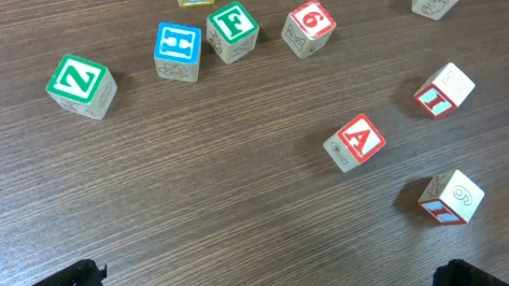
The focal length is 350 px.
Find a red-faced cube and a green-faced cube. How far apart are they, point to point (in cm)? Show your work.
Red-faced cube: at (309, 25), depth ≈ 27.2 cm
Green-faced cube: at (232, 26), depth ≈ 25.8 cm
Difference across the image ≈ 5.8 cm
Depth difference = 27.2 - 25.8 = 1.4 cm
Straight-line distance = sqrt(difference across the image^2 + depth difference^2) = sqrt(5.8^2 + 1.4^2) = 6.0 cm
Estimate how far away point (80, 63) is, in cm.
22.8
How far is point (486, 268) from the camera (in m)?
0.28
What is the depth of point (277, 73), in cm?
28.9
